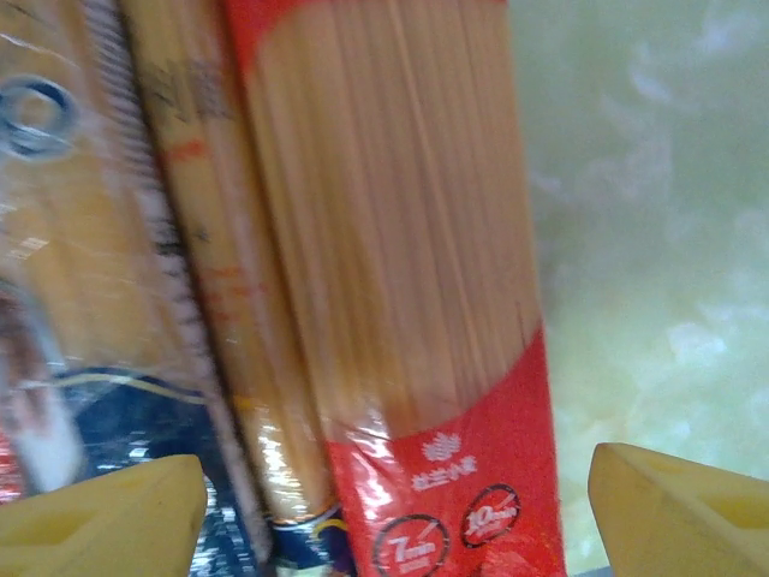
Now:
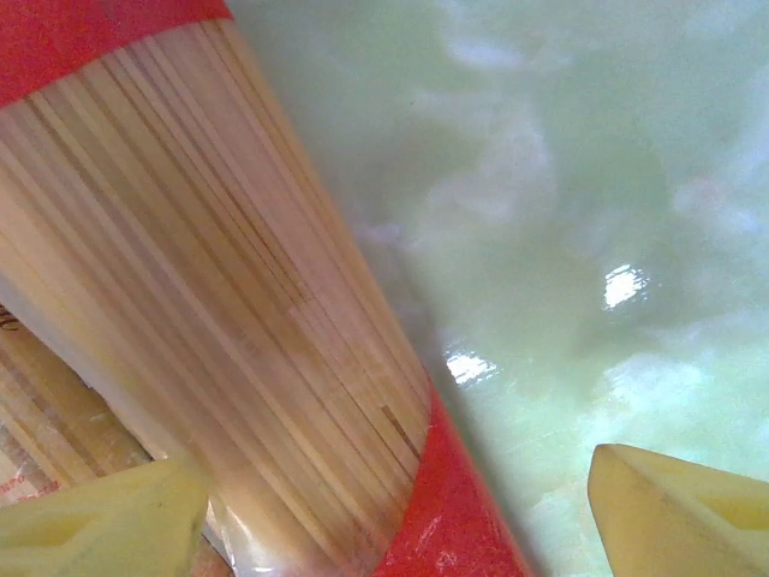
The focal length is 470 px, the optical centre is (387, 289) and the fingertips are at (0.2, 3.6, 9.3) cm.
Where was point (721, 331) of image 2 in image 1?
[745, 318]
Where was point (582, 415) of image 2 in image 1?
[640, 360]
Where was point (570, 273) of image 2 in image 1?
[662, 248]
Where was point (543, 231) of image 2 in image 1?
[653, 213]
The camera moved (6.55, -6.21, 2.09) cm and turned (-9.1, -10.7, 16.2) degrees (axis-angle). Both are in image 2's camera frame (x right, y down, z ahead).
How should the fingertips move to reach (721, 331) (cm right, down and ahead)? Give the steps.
In image 1: (745, 318)
Lens distortion: small
Without the rotation = (745, 318) rotated by (9.1, 10.7, -16.2) degrees = (899, 105)
Parallax in y = 105 - 331 = -226 px
Pixels from centre = 105 - 289 = -184 px
Depth = (focal length · move down - pixels from centre · move ahead) / parallax = (470 · (-6.21) - (-184) · 2.09) / (-226) = (-2918.7 - (-384.56)) / (-226) = -2534.14 / (-226) = 11.2 cm
Right of the camera = (x - centre x) · depth / focal length = (721 - 387) · 11.2 / 470 = 8.0 cm
Down from the camera = (y - centre y) · depth / focal length = (331 - 289) · 11.2 / 470 = 1.0 cm
Offset = (right, down, depth) - fingertips = (8.0, 1.0, 11.2) - (0.2, 3.6, 9.3) = (7.8, -2.6, 1.9) cm
Between the fingers? no
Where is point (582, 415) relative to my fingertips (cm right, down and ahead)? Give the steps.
In image 1: (640, 360)
Lens distortion: small
Without the rotation = (640, 360) rotated by (9.1, 10.7, -16.2) degrees = (767, 193)
Parallax in y = 193 - 415 = -222 px
Pixels from centre = 193 - 289 = -96 px
Depth = (focal length · move down - pixels from centre · move ahead) / parallax = (470 · (-6.21) - (-96) · 2.09) / (-222) = (-2918.7 - (-200.64)) / (-222) = -2718.06 / (-222) = 12.2 cm
Right of the camera = (x - centre x) · depth / focal length = (582 - 387) · 12.2 / 470 = 5.1 cm
Down from the camera = (y - centre y) · depth / focal length = (415 - 289) · 12.2 / 470 = 3.3 cm
Offset = (right, down, depth) - fingertips = (5.1, 3.3, 12.2) - (0.2, 3.6, 9.3) = (4.9, -0.3, 2.9) cm
Between the fingers? no
